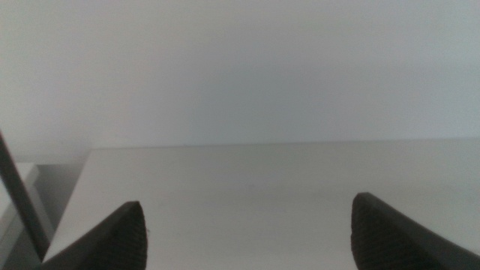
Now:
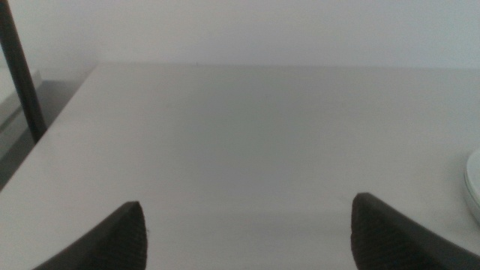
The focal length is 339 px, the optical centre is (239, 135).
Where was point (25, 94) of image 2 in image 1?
[28, 223]
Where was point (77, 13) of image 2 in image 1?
[69, 109]
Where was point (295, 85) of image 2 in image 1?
[277, 167]
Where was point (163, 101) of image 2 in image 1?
[155, 199]
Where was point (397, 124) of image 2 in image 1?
hidden
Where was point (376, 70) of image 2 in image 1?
[352, 142]
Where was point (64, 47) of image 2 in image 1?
[58, 137]
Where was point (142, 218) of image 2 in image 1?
on the gripper
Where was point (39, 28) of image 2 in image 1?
[33, 123]
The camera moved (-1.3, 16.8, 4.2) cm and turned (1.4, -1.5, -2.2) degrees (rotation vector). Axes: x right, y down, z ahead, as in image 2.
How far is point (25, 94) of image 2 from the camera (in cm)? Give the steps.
Same point in image 1: (28, 223)
Lens distortion: small
With the camera's turn undone = (28, 223) rotated by (-1.4, 1.5, 2.2) degrees = (36, 222)
Parallax in y = 222 - 94 = 128 px
Pixels from centre = 222 - 135 = 87 px
Depth = (focal length · move down - pixels from centre · move ahead) / parallax = (339 · 16.8 - 87 · 4.2) / 128 = (5695.2 - 365.4) / 128 = 5329.8 / 128 = 41.6 cm
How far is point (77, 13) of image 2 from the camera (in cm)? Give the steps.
Same point in image 1: (69, 109)
Lens distortion: small
With the camera's turn undone = (69, 109) rotated by (-1.4, 1.5, 2.2) degrees = (81, 111)
Parallax in y = 111 - 13 = 98 px
Pixels from centre = 111 - 135 = -24 px
Depth = (focal length · move down - pixels from centre · move ahead) / parallax = (339 · 16.8 - (-24) · 4.2) / 98 = (5695.2 - (-100.8)) / 98 = 5796 / 98 = 59.1 cm
